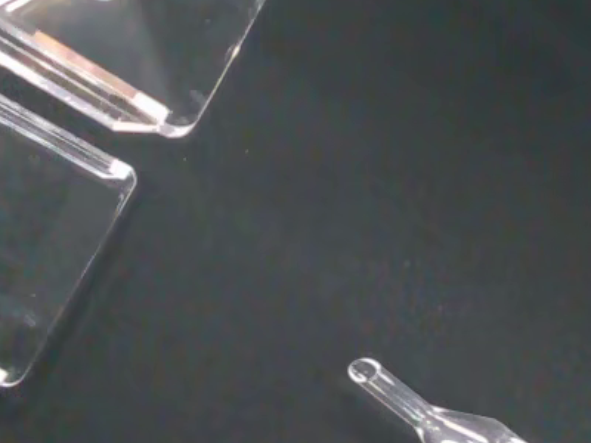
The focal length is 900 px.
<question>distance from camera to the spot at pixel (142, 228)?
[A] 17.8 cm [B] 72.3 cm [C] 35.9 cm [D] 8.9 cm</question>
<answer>C</answer>
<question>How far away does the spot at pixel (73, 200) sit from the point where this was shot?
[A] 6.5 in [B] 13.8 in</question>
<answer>B</answer>
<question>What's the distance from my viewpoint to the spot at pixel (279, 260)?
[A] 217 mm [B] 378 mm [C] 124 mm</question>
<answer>B</answer>
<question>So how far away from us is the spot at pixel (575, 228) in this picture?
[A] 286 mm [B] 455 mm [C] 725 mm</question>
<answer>B</answer>
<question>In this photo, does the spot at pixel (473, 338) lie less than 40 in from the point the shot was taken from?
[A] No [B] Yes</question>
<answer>B</answer>
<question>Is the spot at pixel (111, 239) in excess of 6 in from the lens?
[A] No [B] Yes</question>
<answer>B</answer>
